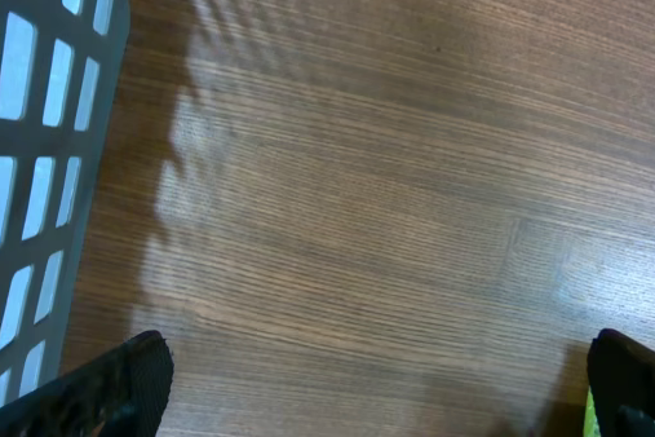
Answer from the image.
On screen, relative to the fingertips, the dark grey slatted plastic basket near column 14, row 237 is higher.
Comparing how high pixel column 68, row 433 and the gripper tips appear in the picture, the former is lower.
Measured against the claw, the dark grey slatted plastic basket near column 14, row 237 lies left.
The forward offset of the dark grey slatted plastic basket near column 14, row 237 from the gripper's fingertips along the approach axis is 4.9cm.
